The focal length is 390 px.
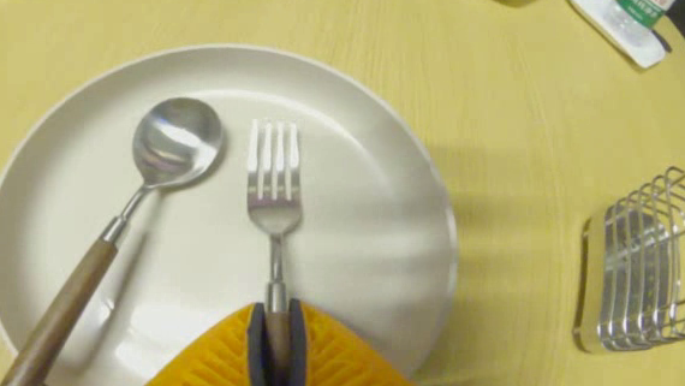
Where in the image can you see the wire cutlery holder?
(667, 256)

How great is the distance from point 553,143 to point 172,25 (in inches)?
11.97

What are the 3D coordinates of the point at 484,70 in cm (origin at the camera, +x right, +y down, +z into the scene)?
(11.4, -10.6, 28.0)

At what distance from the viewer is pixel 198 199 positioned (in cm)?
19.5

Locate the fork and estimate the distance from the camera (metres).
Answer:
(274, 190), 0.196 metres

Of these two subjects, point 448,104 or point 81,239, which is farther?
point 448,104

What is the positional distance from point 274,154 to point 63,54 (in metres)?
0.202

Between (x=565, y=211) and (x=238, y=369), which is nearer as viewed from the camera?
(x=238, y=369)

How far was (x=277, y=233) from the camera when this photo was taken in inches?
7.23

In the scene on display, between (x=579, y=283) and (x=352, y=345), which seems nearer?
(x=352, y=345)

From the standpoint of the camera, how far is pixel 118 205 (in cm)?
18.0

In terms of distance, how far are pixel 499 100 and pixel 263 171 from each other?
0.183 m

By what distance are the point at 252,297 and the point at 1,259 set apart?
5.04 inches

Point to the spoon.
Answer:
(132,196)

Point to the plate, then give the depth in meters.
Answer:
(373,256), 0.192 meters

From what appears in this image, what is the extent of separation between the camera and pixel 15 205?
0.147 meters

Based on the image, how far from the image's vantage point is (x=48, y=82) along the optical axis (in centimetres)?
21.7

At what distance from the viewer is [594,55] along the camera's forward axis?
1.061 feet

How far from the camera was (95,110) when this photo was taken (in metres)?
0.181

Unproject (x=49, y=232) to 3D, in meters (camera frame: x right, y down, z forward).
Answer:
(-0.148, 0.027, 0.161)

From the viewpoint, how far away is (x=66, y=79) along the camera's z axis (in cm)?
22.0
